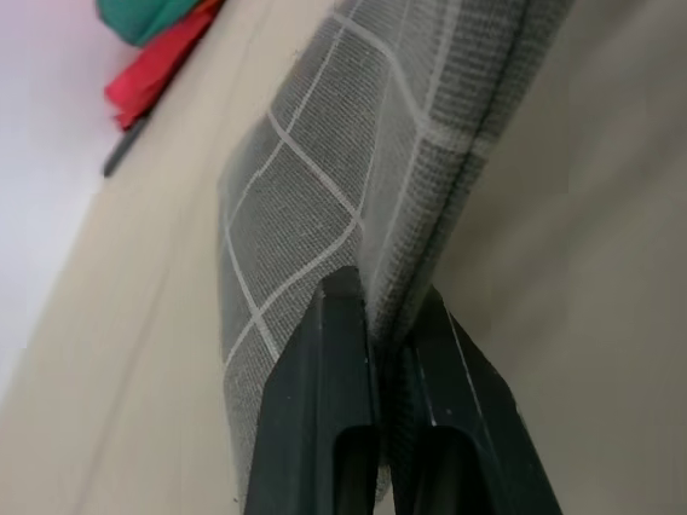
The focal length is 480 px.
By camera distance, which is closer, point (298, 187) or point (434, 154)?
point (434, 154)

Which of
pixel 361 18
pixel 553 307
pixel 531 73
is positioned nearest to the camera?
pixel 531 73

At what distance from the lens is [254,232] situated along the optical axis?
140 millimetres

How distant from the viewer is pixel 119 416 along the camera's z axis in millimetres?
268

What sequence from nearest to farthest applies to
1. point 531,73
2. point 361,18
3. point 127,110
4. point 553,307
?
point 531,73 → point 553,307 → point 361,18 → point 127,110

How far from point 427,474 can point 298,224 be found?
0.249 ft

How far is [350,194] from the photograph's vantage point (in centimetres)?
11.4

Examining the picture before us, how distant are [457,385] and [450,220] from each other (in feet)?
0.071

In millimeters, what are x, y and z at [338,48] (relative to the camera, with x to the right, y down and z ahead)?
(-2, -63, 142)

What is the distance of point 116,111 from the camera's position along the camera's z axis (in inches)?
24.04

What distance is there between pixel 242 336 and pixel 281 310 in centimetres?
1.8

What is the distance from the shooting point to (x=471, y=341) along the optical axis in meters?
0.068

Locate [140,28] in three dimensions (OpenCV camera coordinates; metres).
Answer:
(-0.220, -0.250, 0.508)

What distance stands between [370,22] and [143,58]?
498 millimetres

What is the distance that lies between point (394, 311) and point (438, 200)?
1.7 centimetres

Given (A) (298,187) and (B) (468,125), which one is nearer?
(B) (468,125)

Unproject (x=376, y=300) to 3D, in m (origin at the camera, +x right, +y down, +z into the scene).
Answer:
(0.005, 0.006, 0.068)

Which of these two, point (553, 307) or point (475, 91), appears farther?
point (553, 307)

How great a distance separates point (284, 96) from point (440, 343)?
11.6cm

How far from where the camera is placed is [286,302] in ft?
0.364

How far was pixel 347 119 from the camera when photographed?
0.414ft

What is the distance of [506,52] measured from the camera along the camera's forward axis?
0.181 feet

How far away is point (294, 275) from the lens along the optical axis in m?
0.114
